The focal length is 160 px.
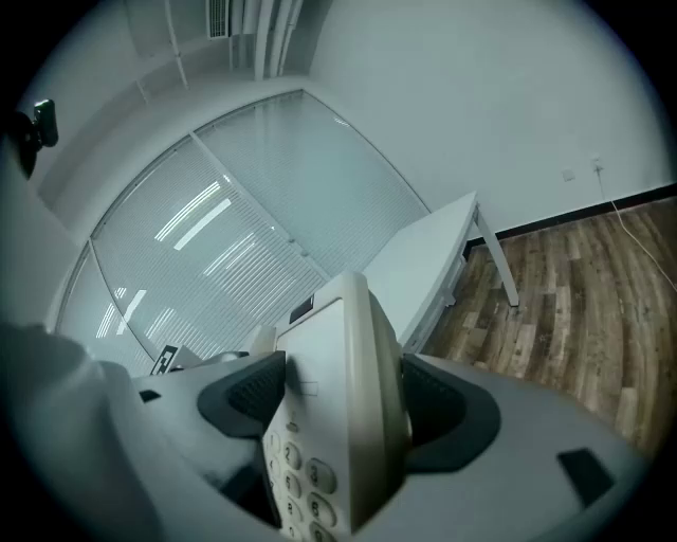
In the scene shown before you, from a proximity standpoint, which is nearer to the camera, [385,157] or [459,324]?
[459,324]

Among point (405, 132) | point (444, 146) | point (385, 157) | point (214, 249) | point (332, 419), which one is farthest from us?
point (385, 157)

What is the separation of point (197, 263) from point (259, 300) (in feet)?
1.37

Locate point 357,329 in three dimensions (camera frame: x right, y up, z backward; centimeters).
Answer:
(0.9, -3.0, -7.9)

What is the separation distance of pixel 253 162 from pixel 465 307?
1824 mm

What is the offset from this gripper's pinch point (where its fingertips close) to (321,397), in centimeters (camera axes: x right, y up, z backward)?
(-0.3, -1.6, 3.3)

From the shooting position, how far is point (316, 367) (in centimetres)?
8.5

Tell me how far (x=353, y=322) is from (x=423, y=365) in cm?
4.7

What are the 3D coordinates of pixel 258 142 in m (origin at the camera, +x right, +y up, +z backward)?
(-0.582, 0.922, -0.888)

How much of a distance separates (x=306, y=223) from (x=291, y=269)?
0.29 meters

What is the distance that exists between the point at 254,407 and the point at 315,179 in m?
1.16

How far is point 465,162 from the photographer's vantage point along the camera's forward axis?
813 millimetres

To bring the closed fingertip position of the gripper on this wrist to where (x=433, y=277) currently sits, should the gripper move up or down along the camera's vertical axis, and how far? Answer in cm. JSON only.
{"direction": "up", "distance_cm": 3.4}

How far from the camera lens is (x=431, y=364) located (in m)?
0.07

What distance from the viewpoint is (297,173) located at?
95.4cm

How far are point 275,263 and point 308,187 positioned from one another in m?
0.53

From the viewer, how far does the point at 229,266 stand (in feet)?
2.52

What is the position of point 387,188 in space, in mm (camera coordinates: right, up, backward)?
(379, 652, -1161)

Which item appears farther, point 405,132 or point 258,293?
point 405,132

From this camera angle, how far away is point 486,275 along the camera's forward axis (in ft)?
3.35

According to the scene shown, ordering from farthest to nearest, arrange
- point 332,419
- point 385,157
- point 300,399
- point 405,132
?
1. point 385,157
2. point 405,132
3. point 300,399
4. point 332,419

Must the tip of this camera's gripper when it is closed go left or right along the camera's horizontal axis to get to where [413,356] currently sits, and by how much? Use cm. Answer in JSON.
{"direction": "right", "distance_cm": 5.3}

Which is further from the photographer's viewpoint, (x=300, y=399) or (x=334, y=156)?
(x=334, y=156)

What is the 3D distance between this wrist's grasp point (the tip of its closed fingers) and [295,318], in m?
0.03

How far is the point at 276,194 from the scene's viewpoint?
89.9cm

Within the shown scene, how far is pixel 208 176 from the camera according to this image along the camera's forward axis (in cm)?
76.4

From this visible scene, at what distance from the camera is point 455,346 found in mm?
857
